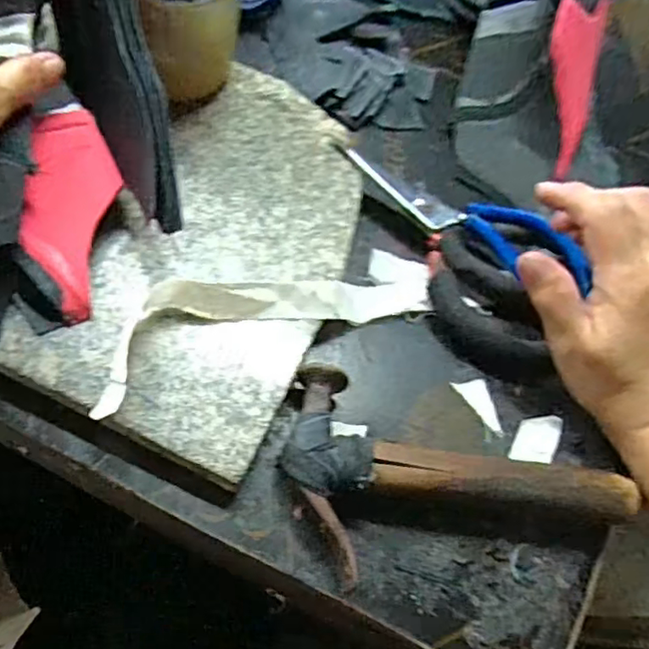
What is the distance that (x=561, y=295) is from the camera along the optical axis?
357 millimetres

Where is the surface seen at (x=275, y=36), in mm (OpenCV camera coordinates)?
(-44, -198, 480)

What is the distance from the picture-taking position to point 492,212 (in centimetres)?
43.3

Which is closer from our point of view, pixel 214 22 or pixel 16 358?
pixel 16 358

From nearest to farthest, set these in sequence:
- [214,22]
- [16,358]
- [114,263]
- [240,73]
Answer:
[16,358], [114,263], [214,22], [240,73]

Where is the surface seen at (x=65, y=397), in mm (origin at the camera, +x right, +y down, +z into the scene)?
(-144, 40, 305)

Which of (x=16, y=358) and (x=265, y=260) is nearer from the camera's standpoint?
(x=16, y=358)

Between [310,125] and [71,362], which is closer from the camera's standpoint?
[71,362]

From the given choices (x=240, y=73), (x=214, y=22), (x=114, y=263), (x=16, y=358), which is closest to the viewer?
(x=16, y=358)

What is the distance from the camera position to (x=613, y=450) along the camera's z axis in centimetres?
37.2

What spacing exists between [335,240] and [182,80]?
14.5cm

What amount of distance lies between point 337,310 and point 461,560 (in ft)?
0.52

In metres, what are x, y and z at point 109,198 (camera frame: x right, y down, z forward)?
(-0.128, -0.071, 0.347)

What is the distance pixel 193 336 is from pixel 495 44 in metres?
0.30

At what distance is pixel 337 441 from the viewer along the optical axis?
32.1 centimetres

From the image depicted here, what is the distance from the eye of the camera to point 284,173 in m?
0.41

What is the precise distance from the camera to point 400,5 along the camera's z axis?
531 mm

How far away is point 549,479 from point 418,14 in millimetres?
367

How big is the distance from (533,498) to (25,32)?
373 millimetres

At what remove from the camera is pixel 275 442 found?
1.092ft

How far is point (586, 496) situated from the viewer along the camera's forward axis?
13.08 inches

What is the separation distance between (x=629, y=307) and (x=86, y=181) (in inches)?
11.75

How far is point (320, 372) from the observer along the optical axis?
34.4cm
